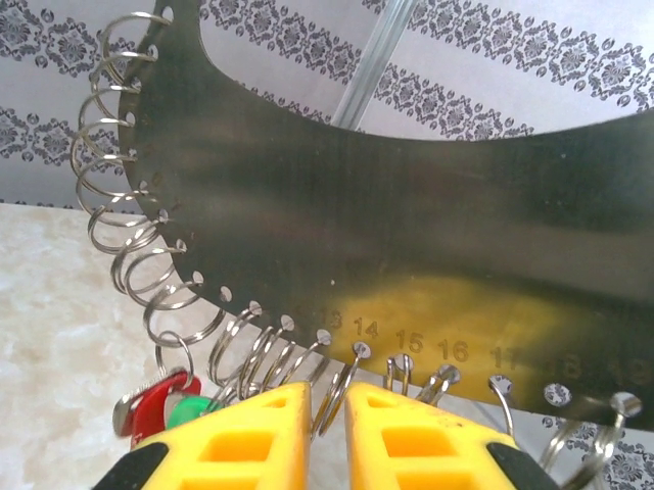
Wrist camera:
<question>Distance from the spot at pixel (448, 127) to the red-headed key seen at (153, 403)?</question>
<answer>673mm</answer>
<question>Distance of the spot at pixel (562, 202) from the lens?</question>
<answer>72mm</answer>
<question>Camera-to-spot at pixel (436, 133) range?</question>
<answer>696mm</answer>
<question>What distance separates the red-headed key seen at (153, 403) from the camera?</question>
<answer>112mm</answer>
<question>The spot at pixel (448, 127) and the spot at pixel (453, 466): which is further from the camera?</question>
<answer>the spot at pixel (448, 127)</answer>
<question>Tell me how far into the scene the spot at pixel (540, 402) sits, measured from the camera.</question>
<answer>82mm</answer>
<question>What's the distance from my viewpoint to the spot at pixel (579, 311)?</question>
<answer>74mm</answer>
